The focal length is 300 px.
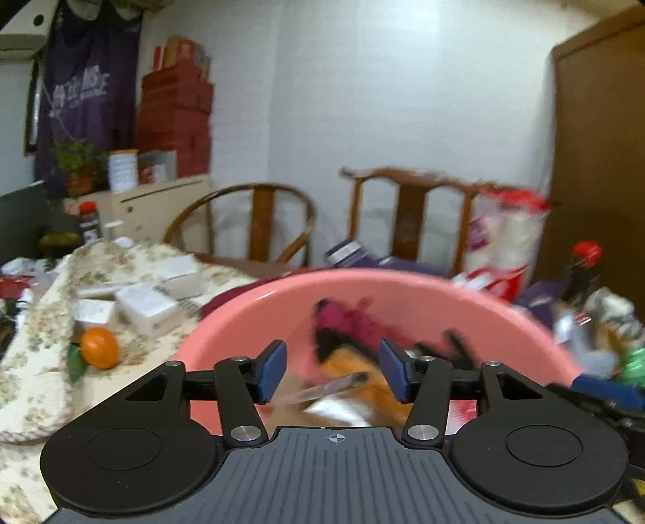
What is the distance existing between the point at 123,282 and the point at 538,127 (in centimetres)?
168.6

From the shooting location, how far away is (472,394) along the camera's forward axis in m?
0.088

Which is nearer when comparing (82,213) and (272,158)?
(82,213)

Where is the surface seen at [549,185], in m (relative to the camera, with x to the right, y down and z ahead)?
(1.060, -0.435, 1.175)

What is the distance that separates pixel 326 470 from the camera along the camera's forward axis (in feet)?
0.163

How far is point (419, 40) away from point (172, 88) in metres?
1.116

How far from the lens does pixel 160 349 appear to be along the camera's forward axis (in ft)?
1.180

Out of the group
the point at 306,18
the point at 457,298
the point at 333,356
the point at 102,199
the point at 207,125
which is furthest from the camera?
the point at 207,125

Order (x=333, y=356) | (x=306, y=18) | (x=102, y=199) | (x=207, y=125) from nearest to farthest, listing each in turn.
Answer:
(x=333, y=356)
(x=102, y=199)
(x=306, y=18)
(x=207, y=125)

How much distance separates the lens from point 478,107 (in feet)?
3.609

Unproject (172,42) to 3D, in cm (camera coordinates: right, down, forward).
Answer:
(-74.7, -105.5, 91.5)

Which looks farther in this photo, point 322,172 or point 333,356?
point 322,172

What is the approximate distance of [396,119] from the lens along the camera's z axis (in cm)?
117.8

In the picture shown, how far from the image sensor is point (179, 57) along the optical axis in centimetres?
96.2

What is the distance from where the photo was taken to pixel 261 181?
143.5cm

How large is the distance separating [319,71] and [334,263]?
114.7 centimetres

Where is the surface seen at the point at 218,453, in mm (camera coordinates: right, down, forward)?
(-26, 39, 53)

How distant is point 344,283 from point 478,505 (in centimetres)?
31.8

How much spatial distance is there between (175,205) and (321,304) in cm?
115.8

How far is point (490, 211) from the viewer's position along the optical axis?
485 millimetres

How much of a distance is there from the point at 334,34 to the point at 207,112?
748 millimetres

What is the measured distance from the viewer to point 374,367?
23.9 cm

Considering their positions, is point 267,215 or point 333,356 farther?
point 267,215
